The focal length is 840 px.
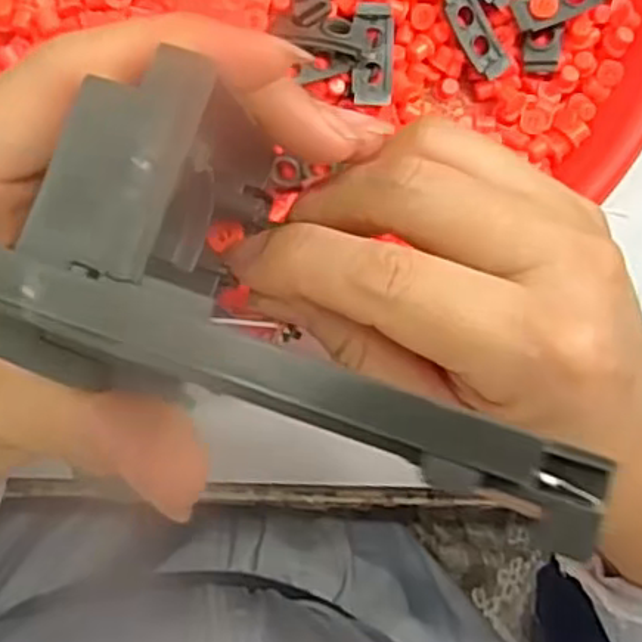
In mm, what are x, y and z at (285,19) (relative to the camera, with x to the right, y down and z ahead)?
(-12, -101, 269)

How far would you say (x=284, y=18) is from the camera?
269mm

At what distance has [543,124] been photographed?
29.4cm

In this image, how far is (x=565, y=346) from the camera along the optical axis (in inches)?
6.62

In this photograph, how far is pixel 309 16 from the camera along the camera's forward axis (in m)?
0.266

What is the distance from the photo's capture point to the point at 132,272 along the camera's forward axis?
0.427 feet

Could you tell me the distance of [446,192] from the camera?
0.175 m

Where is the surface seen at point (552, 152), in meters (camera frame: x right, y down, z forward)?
(0.082, -0.061, 0.294)

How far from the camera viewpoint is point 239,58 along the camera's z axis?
0.462 ft

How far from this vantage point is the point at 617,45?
294 millimetres

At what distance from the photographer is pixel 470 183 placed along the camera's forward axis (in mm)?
178

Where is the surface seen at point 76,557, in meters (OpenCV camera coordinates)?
(-0.106, 0.099, 0.380)
